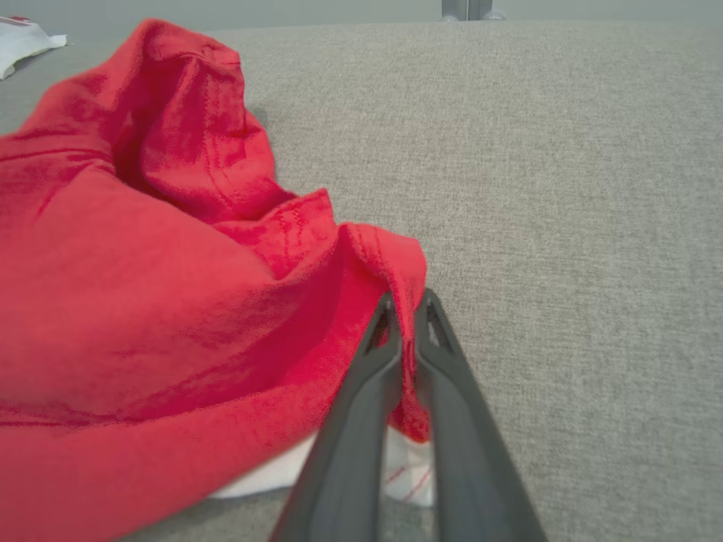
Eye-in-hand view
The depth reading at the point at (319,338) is 118 mm.
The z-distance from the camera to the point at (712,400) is 96 mm.
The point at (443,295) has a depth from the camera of 125 mm.
